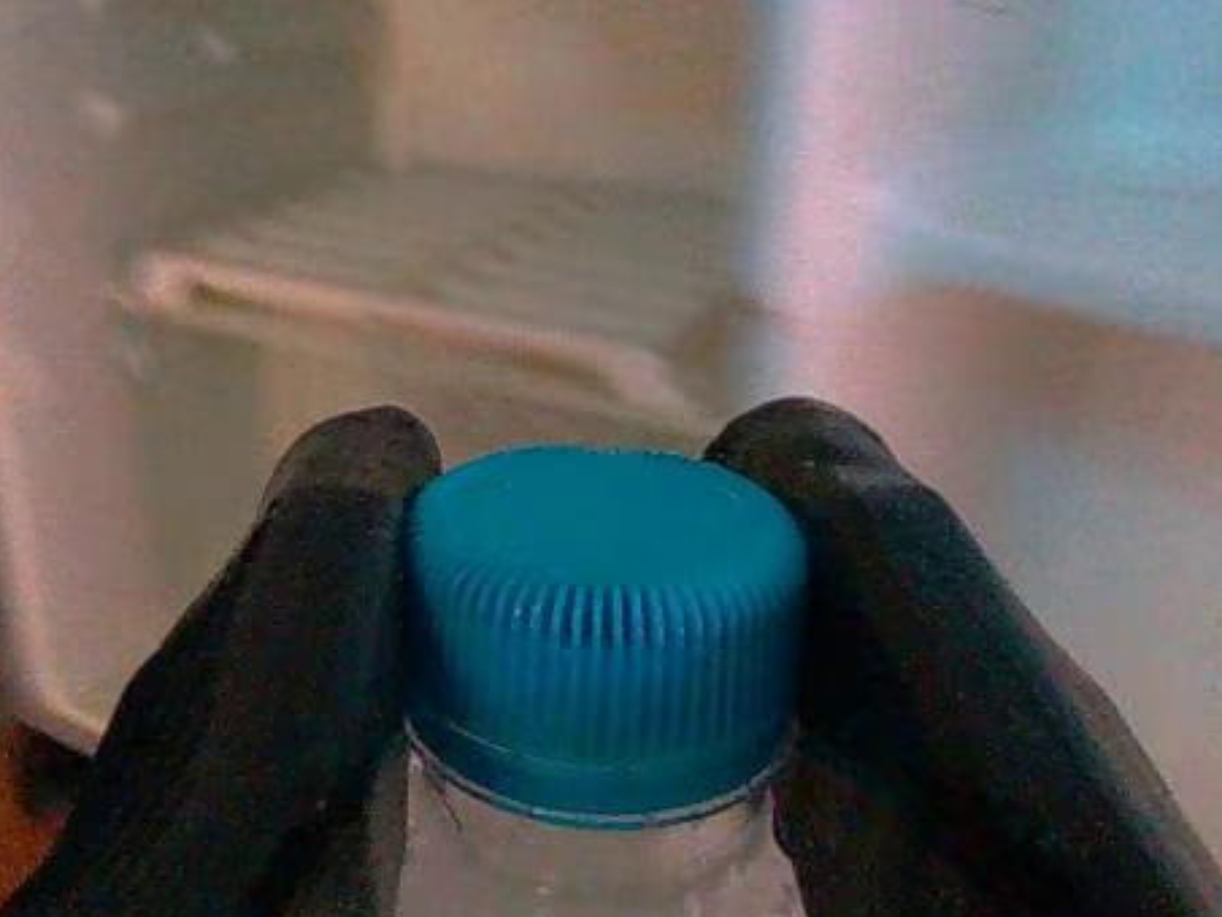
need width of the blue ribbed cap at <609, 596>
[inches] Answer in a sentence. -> To grasp the blue ribbed cap at <609, 596>, the gripper must open about 1.0 in.
